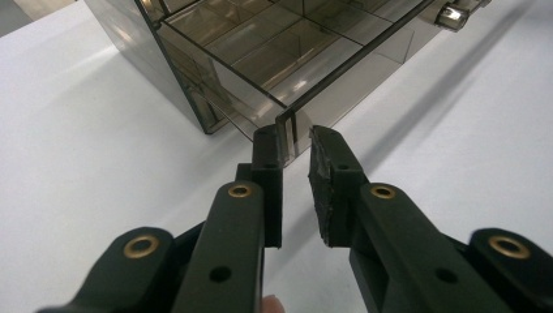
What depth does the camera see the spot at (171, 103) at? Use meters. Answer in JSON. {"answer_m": 0.194}
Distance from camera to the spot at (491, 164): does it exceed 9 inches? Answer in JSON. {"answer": false}
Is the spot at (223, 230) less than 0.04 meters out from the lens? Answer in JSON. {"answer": false}
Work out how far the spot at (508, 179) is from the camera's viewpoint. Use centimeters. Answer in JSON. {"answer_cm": 13.9}
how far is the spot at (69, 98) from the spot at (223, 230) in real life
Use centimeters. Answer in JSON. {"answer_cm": 21.3}
